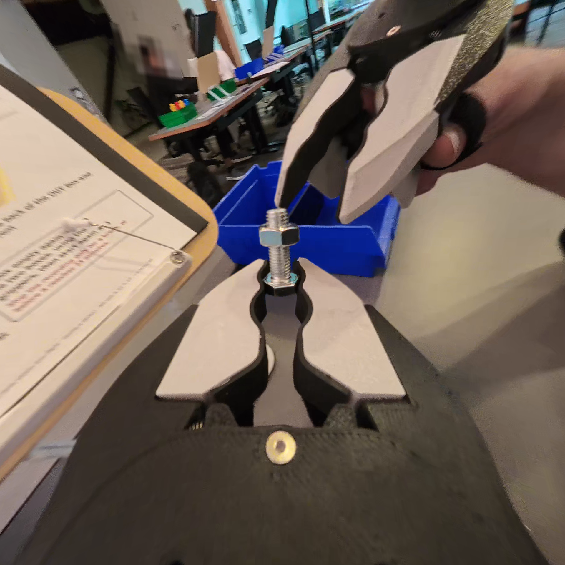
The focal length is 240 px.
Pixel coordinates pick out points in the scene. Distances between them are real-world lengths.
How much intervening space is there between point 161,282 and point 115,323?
43mm

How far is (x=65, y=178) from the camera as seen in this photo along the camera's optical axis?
0.677 ft

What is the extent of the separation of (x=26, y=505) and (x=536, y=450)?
53.4cm

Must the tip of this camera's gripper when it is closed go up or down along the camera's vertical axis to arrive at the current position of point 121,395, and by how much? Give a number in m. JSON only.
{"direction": "down", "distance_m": 0.040}

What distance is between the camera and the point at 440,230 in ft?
1.209

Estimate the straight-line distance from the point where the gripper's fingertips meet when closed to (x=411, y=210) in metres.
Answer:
0.377

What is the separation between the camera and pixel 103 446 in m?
0.052

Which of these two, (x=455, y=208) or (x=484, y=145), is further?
(x=455, y=208)

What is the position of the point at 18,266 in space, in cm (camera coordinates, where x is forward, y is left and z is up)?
(17.5, 19.4, 1.2)

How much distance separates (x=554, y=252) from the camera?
11.42 inches

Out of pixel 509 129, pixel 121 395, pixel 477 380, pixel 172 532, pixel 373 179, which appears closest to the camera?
pixel 172 532

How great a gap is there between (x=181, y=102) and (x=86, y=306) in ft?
8.699

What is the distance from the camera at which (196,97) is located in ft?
8.274

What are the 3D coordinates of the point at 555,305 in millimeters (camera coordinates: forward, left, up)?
(252, -290, -24)

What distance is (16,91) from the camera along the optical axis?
0.214m

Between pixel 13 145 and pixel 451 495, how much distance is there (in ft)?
1.104

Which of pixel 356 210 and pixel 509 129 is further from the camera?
pixel 509 129

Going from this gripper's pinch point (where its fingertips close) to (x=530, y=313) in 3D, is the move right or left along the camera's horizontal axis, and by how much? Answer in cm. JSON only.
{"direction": "right", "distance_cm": 26.5}

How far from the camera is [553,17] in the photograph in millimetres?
3104

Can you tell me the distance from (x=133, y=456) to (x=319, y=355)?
0.051 metres

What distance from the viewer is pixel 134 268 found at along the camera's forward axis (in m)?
0.201

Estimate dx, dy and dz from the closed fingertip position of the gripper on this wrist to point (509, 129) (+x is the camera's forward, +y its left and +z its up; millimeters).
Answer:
(11, -147, 89)

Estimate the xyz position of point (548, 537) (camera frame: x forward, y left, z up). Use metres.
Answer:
(0.161, -0.181, -0.173)

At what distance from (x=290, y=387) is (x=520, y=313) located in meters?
0.266

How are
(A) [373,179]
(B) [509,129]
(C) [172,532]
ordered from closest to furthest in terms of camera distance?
1. (C) [172,532]
2. (A) [373,179]
3. (B) [509,129]

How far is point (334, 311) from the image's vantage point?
0.090 m
